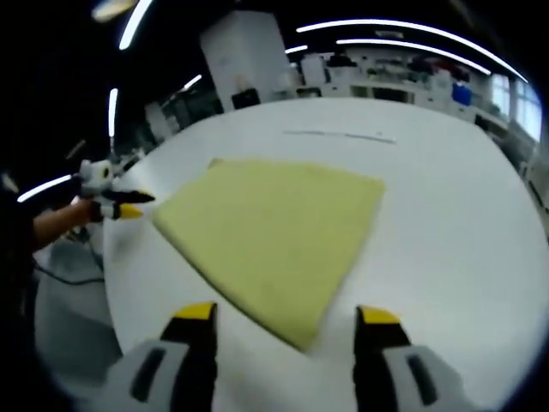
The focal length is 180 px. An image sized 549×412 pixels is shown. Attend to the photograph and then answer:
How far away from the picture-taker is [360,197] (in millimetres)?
202

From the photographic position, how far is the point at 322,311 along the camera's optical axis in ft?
0.42

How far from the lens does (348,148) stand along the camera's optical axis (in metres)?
0.30

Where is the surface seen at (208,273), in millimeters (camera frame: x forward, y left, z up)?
(185, 83, -60)

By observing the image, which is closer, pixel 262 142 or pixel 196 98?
pixel 262 142

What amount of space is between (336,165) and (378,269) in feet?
0.61

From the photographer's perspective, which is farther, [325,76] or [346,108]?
[325,76]

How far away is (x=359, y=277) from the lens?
139 mm

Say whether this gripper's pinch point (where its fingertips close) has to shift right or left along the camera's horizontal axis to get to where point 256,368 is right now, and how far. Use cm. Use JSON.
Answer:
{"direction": "left", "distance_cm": 3.1}

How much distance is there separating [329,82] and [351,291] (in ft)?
8.07

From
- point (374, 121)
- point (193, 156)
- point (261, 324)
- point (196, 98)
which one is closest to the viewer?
point (261, 324)

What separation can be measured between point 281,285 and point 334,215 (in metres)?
0.09

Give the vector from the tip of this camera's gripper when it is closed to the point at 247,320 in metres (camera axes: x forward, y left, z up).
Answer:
(0.010, 0.041, -0.032)

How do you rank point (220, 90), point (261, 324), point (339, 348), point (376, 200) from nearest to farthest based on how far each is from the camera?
1. point (339, 348)
2. point (261, 324)
3. point (376, 200)
4. point (220, 90)

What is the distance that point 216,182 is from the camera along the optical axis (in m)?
0.32

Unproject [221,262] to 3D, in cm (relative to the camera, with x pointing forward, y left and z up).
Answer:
(19.2, 6.8, -4.7)

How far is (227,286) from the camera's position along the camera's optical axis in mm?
168

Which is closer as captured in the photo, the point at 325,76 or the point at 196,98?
the point at 325,76

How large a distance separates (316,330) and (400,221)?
0.14m

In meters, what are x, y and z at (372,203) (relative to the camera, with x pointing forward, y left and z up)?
(0.192, -0.106, 0.019)

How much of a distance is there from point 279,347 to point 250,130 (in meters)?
0.60

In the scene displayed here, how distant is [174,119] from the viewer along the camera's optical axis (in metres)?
4.17

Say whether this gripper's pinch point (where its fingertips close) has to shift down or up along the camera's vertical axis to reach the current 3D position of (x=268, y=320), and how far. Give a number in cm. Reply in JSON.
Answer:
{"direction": "down", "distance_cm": 2.9}

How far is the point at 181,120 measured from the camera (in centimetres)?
426.3

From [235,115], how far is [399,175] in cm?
102.4

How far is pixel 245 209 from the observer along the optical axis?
9.45 inches

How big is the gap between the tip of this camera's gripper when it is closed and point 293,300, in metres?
0.02
